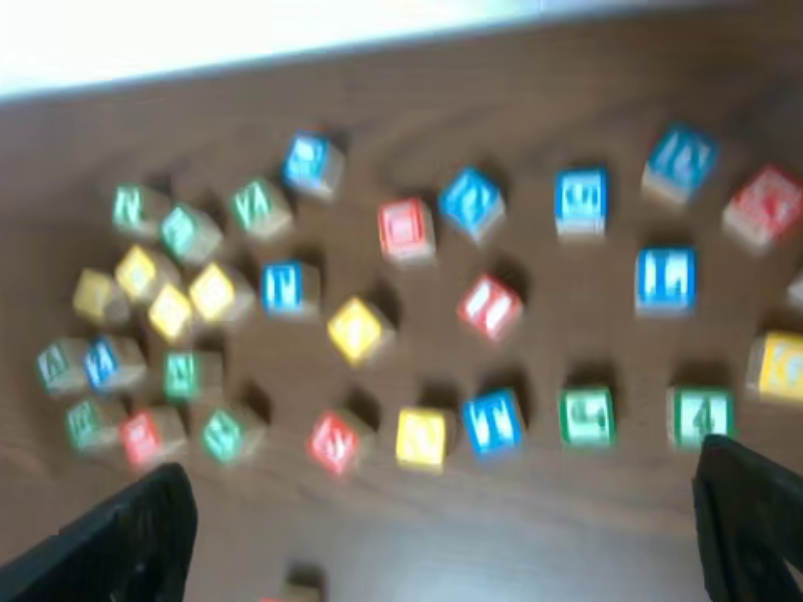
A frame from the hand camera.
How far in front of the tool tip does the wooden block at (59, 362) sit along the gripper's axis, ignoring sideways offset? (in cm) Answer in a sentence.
That'd be 29.9 centimetres.

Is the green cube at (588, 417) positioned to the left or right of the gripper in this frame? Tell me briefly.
My answer: right.

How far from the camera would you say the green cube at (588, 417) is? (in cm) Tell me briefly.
Roughly 31.4 centimetres.

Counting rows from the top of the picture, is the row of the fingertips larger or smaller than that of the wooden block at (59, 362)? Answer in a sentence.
The row number is larger for the fingertips.

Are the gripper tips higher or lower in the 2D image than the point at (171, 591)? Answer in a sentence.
The gripper tips are higher in the 2D image.

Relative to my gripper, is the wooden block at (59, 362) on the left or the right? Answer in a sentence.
That's left.

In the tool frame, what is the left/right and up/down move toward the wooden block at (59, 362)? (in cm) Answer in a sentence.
Shift 29.8 centimetres to the left and 15.5 centimetres down.

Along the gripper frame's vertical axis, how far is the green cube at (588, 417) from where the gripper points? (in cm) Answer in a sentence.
The up/down move of the end effector in its own frame that lines it up with the green cube at (588, 417) is 12.2 centimetres down.

